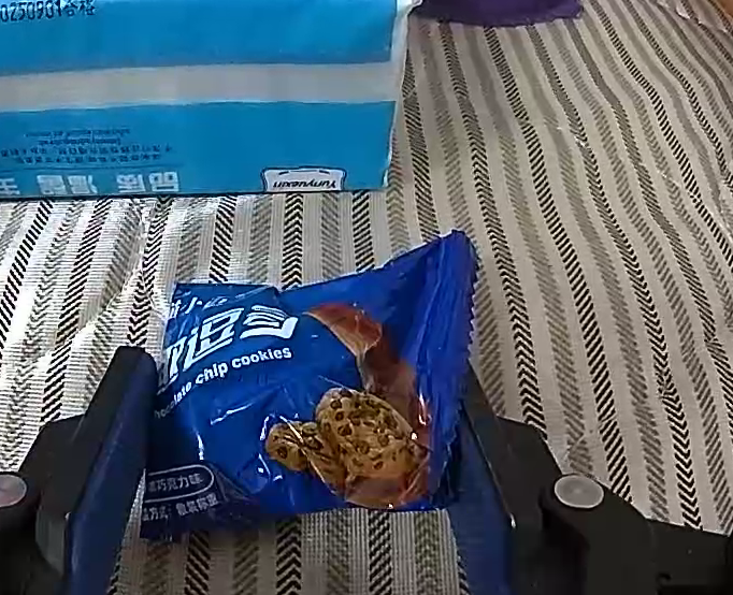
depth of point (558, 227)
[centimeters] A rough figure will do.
Around 16 cm.
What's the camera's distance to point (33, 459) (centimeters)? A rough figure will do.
Its depth is about 8 cm.
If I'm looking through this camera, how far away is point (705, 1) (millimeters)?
About 235 mm.
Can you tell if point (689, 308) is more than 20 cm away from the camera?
nope
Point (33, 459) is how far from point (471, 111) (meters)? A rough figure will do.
It's about 0.15 m.
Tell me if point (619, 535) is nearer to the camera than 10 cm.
yep
